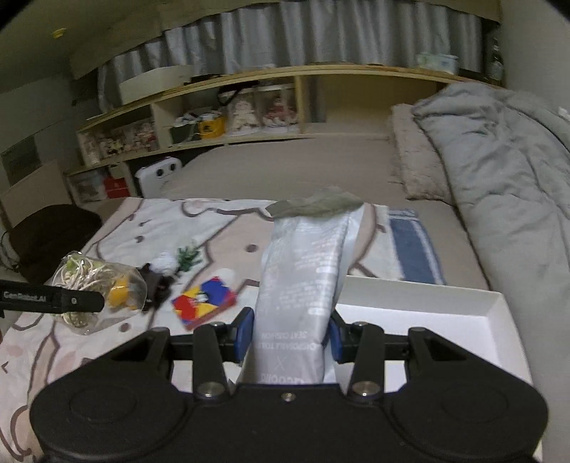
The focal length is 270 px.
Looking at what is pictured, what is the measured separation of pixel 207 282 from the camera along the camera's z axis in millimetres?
409

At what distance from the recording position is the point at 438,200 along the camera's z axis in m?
0.63

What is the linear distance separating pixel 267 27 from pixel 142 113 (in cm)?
82.7

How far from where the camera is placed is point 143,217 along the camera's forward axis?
1.993ft

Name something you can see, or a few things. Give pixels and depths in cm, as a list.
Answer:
- pillow (416, 164): 63.1 cm
- grey foil packet (303, 285): 12.4 cm
- grey duvet (499, 177): 41.6 cm
- white box (463, 320): 32.0 cm
- colourful flat packet (205, 301): 37.8 cm
- white heater (158, 176): 105.9 cm

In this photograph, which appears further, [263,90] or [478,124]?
[263,90]

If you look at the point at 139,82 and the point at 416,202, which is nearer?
the point at 416,202

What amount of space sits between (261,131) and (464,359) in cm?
118.6

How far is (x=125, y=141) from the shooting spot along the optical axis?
4.166 ft

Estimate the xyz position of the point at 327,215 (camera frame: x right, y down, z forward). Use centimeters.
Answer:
(1.9, -1.7, 13.9)

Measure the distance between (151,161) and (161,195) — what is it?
645mm

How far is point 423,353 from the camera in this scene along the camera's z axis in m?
0.07

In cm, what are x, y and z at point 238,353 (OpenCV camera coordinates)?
(-2.1, 4.1, 9.5)

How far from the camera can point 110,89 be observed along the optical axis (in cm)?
122.8

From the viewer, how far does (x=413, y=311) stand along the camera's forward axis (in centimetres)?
34.1

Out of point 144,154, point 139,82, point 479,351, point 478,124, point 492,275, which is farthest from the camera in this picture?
point 144,154

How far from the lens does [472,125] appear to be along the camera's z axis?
1.636 feet

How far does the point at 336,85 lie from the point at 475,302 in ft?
3.71
